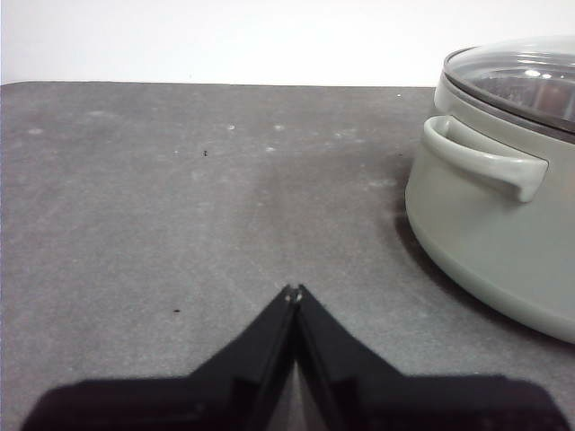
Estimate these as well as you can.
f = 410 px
**camera to the point at <102, 367> distance pls
A: 117 mm
B: 474 mm
C: 235 mm**
C: 235 mm

**I need the depth offset of the point at <224, 24> relative to the point at <57, 314>, please.
A: 403 mm
B: 627 mm**
A: 403 mm

**Now find how far the point at <102, 367> is from the point at <224, 24>.
A: 589 mm
B: 370 mm**
A: 589 mm

**Is the separation between the point at <269, 305> and the camera under 70 mm?
A: No
B: Yes**
A: No

**Next, the distance between the point at <396, 168> and the point at <57, 314>.
A: 358 mm
B: 193 mm
C: 104 mm
D: 664 mm**
A: 358 mm

**Who is nearer to the camera, the point at <4, 400> or the point at <396, 168>?
A: the point at <4, 400>
B: the point at <396, 168>**
A: the point at <4, 400>

**What distance is the point at <56, 150> from the camera at?
A: 690 mm
B: 462 mm**
B: 462 mm

**what is distance between the point at <4, 400> and the point at <269, 305>
A: 193 mm
B: 66 mm
C: 39 mm
D: 113 mm**
A: 193 mm

